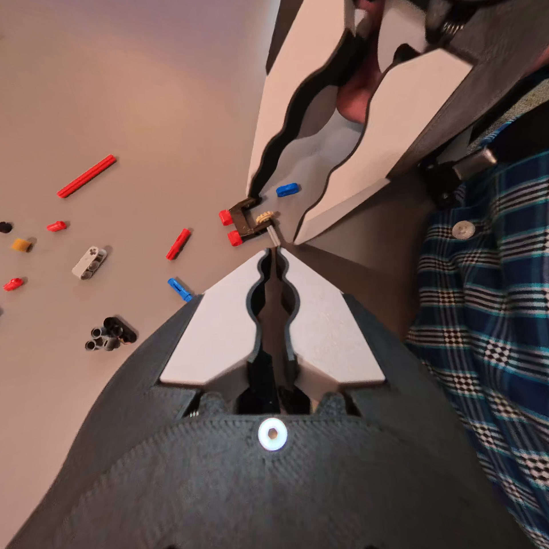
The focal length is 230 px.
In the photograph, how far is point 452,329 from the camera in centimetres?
10.9

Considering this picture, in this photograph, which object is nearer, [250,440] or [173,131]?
[250,440]

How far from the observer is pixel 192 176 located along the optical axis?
0.17 meters

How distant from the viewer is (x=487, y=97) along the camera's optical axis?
3.07 inches

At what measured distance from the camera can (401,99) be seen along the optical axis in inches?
3.54

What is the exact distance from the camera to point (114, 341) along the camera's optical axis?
0.480 feet

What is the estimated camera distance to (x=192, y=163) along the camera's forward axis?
0.558 ft

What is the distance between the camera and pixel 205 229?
161mm

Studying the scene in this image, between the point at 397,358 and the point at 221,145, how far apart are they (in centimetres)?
17.6

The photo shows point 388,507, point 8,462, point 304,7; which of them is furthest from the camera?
point 8,462

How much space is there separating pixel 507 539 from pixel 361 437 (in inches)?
1.02

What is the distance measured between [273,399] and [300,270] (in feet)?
0.28

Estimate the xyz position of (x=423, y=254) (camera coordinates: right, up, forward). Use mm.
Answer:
(87, 12, 135)

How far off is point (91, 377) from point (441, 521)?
7.16 inches

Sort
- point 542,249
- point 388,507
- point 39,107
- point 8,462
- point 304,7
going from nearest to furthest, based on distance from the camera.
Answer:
1. point 388,507
2. point 542,249
3. point 304,7
4. point 8,462
5. point 39,107

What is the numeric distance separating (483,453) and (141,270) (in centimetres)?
20.8

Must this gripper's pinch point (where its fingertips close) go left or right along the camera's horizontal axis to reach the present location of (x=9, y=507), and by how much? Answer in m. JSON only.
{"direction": "left", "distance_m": 0.155}

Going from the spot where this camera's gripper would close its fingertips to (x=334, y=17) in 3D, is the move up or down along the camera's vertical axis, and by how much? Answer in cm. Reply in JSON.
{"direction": "up", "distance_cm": 8.8}

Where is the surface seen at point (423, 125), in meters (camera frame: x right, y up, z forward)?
(0.058, 0.058, 0.089)

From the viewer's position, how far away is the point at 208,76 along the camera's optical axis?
183 millimetres

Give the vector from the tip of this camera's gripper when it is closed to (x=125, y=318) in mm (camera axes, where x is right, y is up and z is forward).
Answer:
(-99, -44, 0)

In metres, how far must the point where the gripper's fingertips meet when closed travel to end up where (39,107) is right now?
0.22

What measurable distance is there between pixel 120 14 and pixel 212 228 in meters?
0.21

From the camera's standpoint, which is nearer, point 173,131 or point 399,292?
point 399,292

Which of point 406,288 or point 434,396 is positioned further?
point 406,288

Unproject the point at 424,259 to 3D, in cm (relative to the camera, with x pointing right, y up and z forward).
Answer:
(8.6, 0.8, 13.2)

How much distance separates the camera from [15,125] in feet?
0.59
